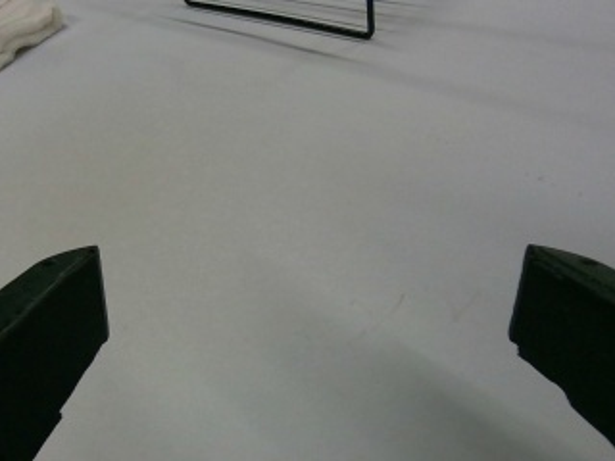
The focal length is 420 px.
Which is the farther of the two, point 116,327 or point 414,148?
point 414,148

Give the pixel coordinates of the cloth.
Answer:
[6,29]

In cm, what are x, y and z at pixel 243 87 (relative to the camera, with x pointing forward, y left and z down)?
(26.5, 4.2, -9.2)

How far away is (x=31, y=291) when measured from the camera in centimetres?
6.7

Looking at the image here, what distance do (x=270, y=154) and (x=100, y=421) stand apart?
0.143m

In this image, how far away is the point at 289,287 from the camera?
0.165 meters

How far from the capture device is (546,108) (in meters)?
0.210

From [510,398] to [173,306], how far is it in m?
0.121

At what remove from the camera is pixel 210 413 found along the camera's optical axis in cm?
13.6

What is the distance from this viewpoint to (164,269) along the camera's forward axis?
0.584 ft

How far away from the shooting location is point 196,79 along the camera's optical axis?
0.281 metres

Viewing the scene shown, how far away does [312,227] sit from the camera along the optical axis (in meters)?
0.182

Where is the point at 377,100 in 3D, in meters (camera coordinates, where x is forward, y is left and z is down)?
(0.234, -0.038, -0.071)

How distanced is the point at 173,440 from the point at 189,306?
5.1 cm

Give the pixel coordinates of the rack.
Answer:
(283, 18)

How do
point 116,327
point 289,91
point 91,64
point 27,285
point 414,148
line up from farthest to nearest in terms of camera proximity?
point 91,64 → point 289,91 → point 414,148 → point 116,327 → point 27,285

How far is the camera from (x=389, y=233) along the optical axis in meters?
0.175

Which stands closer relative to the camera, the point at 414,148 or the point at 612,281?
the point at 612,281

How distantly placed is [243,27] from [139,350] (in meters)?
0.264
